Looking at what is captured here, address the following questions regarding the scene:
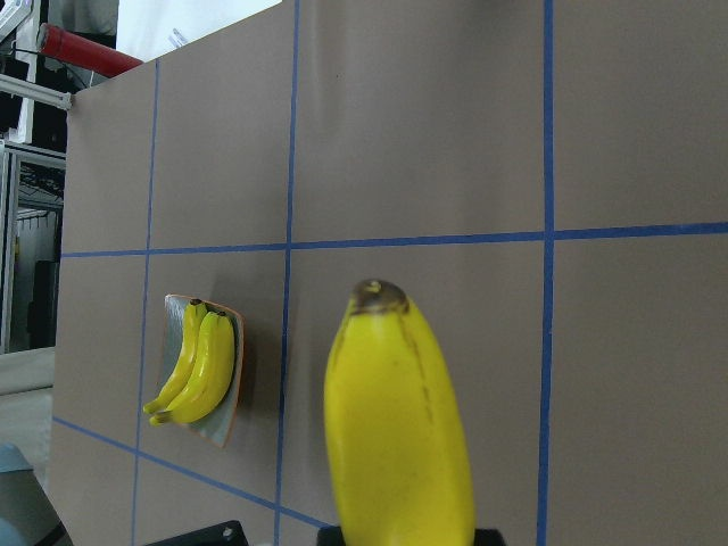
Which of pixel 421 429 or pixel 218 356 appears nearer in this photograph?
pixel 421 429

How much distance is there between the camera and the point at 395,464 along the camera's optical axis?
0.130 metres

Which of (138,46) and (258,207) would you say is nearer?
(258,207)

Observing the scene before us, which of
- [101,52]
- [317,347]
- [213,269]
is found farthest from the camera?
[101,52]

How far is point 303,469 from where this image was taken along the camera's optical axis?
2.524 feet

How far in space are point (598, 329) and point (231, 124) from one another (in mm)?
682

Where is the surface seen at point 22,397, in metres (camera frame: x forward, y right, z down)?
(1.691, -1.107, 0.409)

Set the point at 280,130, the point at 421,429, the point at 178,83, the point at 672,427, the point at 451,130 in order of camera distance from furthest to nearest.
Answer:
the point at 178,83
the point at 280,130
the point at 451,130
the point at 672,427
the point at 421,429

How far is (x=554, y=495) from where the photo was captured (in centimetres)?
54.9

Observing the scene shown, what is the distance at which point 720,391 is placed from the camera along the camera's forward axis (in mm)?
466

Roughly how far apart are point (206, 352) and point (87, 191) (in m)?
0.678

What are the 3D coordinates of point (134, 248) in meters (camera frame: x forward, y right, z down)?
(1.092, -0.478, -0.047)

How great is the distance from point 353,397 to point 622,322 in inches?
18.30

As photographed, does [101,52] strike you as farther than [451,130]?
Yes

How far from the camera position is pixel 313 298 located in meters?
0.777

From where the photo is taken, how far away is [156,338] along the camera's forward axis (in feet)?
3.361

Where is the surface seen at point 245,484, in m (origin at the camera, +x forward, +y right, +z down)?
(0.846, -0.192, 0.343)

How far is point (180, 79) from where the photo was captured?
3.345ft

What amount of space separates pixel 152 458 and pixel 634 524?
0.847 metres

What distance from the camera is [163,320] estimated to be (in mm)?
1014

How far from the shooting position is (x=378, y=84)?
72.1cm

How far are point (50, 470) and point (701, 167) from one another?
1460 millimetres

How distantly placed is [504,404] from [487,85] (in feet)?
1.215
